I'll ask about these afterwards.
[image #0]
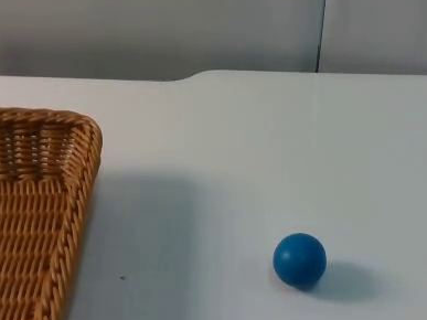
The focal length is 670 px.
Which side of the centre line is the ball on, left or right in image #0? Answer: right
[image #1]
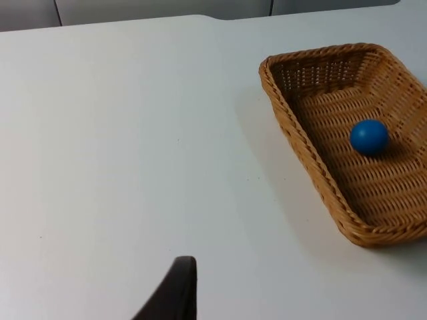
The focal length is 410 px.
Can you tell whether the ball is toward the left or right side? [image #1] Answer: right
